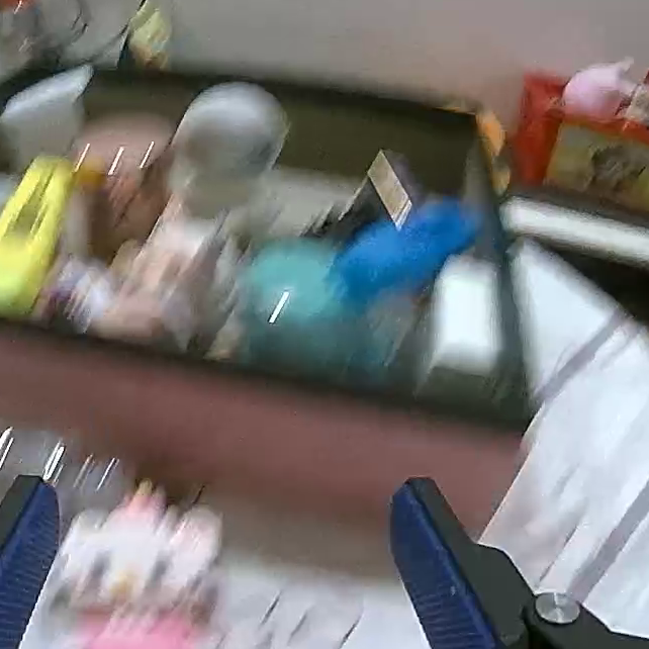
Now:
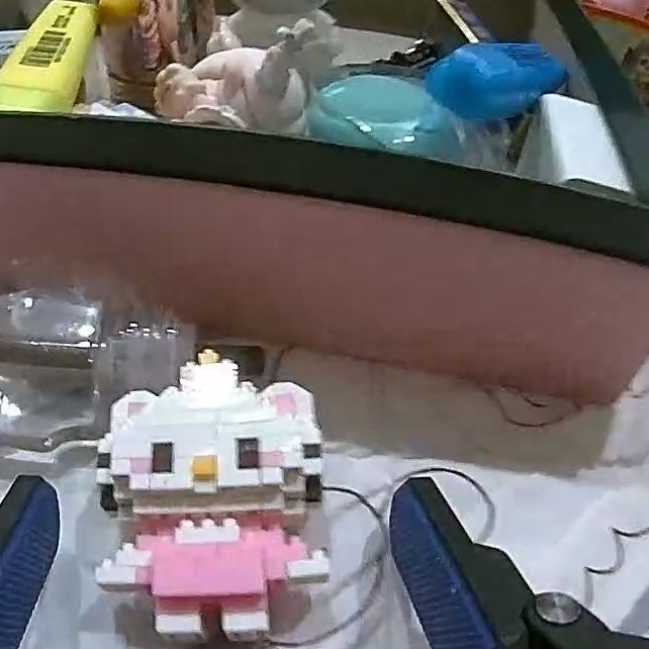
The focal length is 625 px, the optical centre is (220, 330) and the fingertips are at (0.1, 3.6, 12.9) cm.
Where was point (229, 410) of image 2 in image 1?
[149, 539]
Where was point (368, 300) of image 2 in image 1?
[266, 456]
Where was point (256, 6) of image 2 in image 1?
[207, 174]
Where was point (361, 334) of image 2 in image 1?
[264, 478]
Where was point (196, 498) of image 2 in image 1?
[124, 596]
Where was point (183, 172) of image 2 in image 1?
[125, 356]
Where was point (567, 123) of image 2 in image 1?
[458, 295]
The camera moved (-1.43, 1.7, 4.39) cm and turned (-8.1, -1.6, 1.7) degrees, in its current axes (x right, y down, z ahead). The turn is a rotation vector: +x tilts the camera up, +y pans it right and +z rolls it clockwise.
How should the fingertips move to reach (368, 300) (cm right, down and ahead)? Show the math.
In image 1: (266, 456)
Lens distortion: small
Corrected for the turn = (266, 456) rotated by (8.1, 1.6, -1.7) degrees = (285, 365)
Parallax in x = 285 - 368 = -83 px
Pixels from centre = 285 - 220 = 65 px
Depth = (focal length · move right - pixels from centre · move ahead) / parallax = (625 · (-1.43) - 65 · 4.39) / (-83) = (-893.75 - 285.35) / (-83) = -1179.1 / (-83) = 14.2 cm
Right of the camera = (x - centre x) · depth / focal length = (368 - 220) · 14.2 / 625 = 3.4 cm
Down from the camera = (y - centre y) · depth / focal length = (300 - 330) · 14.2 / 625 = -0.7 cm
Offset = (right, down, depth) - fingertips = (3.4, -0.7, 14.2) - (0.1, 3.6, 12.9) = (3.3, -4.3, 1.3) cm
Between the fingers? no
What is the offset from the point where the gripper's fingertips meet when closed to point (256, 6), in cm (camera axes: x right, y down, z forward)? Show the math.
In image 1: (207, 174)
Lens distortion: too large to triangulate
Depth ≈ 21.3 cm
Right of the camera ≈ 1.4 cm
Down from the camera ≈ -12.2 cm
Offset = (right, down, depth) - fingertips = (1.4, -12.2, 21.3) - (0.1, 3.6, 12.9) = (1.3, -15.8, 8.4) cm
Between the fingers? no
